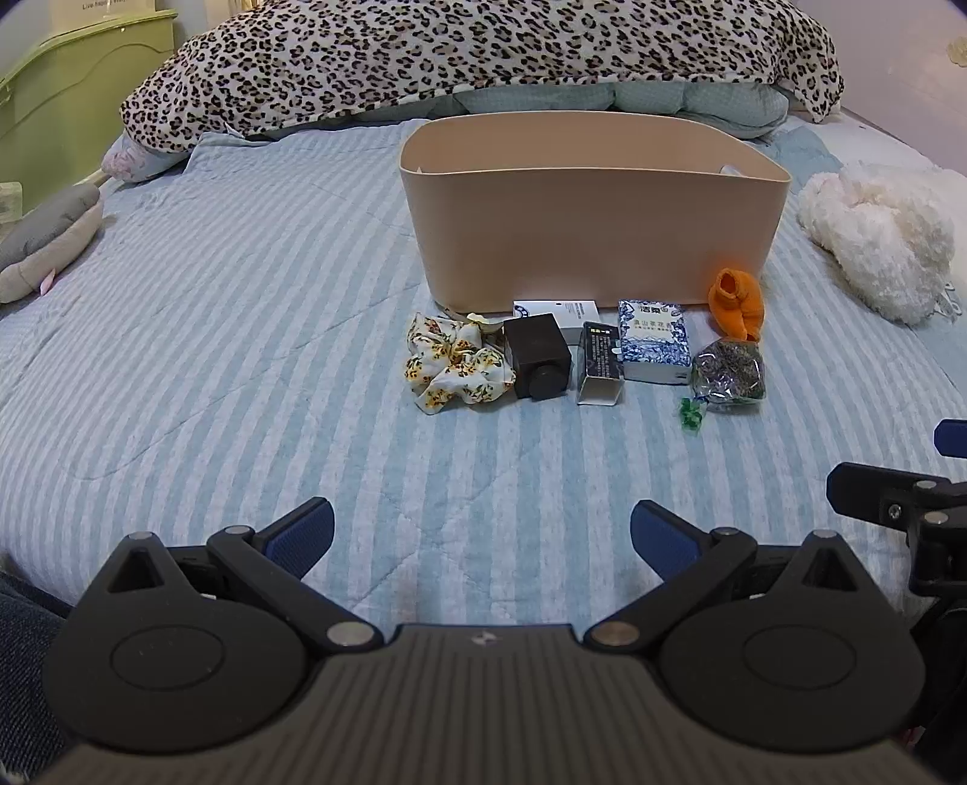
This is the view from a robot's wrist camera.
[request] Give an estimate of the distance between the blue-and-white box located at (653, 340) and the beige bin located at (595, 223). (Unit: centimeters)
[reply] A straight line from the blue-and-white box located at (653, 340) to the beige bin located at (595, 223) would be 8.3 cm long.
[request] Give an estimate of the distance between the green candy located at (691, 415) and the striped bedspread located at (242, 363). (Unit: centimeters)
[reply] A straight line from the green candy located at (691, 415) to the striped bedspread located at (242, 363) would be 31.1 cm long.
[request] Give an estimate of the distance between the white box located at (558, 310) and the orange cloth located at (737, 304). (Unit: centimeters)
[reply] A straight line from the white box located at (558, 310) to the orange cloth located at (737, 304) would be 13.4 cm long.
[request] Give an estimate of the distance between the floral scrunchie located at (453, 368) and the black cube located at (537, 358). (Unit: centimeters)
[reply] A straight line from the floral scrunchie located at (453, 368) to the black cube located at (537, 358) would be 4.9 cm long.
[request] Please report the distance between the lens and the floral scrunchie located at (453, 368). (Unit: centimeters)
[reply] The estimated depth of the floral scrunchie located at (453, 368) from the camera is 25.9 cm.
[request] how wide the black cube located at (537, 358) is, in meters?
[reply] From the image, the width of the black cube located at (537, 358) is estimated at 0.035 m.
